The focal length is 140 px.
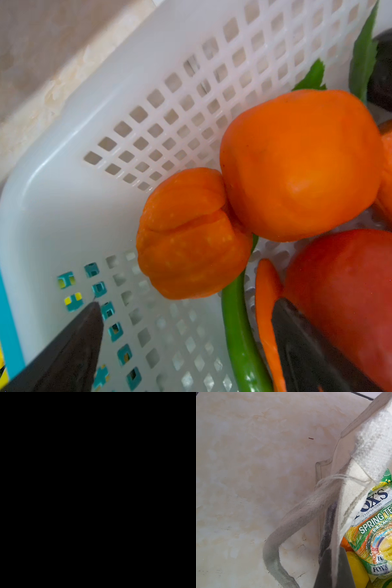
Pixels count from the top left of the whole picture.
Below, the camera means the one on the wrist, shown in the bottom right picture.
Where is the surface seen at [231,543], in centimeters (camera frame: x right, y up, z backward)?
(-10.3, -8.5, -30.1)

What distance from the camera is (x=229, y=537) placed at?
304 mm

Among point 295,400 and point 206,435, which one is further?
point 295,400

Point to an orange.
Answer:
(345, 545)

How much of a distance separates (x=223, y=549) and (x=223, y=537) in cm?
1.9

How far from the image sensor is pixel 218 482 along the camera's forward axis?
33.0 centimetres

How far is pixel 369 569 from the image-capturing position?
0.695 ft

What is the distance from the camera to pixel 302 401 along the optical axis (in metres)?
0.411

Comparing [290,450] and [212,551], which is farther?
[290,450]

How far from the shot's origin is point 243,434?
1.195 ft

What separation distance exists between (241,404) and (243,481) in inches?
7.50

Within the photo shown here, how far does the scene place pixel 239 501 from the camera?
12.66 inches

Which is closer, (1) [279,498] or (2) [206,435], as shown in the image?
(1) [279,498]

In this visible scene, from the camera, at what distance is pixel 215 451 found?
34.8 centimetres

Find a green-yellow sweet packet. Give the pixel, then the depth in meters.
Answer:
[389,529], 0.207 meters

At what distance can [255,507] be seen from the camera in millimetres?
320

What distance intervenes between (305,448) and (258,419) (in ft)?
0.432

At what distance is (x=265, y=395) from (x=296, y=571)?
406mm

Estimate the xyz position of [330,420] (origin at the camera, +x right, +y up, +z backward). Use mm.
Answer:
(108, 195, -402)
